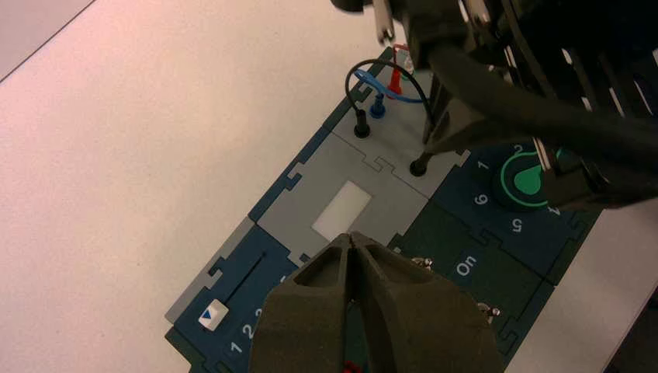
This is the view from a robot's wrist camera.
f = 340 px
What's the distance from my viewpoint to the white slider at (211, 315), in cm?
24.3 centimeters.
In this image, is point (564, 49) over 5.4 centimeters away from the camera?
Yes.
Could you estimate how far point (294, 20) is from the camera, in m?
0.429 meters.
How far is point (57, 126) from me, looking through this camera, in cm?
41.5 centimeters.
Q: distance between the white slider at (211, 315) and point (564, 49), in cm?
25.3 centimeters.
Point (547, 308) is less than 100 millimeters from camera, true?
No.
